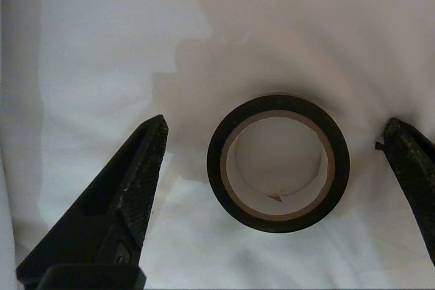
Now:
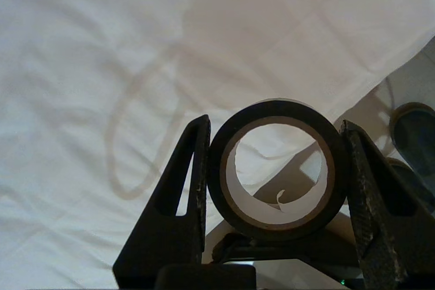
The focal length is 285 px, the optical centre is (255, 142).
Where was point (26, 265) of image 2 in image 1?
out of view
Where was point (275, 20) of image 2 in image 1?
out of view
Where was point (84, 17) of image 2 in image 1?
[337, 84]
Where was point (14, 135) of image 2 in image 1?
hidden
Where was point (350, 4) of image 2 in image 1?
out of view
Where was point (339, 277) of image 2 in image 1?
out of view
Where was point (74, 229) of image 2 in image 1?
out of view
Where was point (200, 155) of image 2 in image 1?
on the gripper
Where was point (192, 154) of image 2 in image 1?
on the gripper
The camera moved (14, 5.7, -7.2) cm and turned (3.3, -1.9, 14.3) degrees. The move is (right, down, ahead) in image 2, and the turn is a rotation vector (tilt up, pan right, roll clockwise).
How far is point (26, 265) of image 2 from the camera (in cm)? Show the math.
Same point in image 1: out of view, so can't triangulate
Depth ≈ 25.2 cm
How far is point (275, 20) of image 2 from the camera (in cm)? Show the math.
Same point in image 1: out of view, so can't triangulate
Depth ≈ 15.6 cm
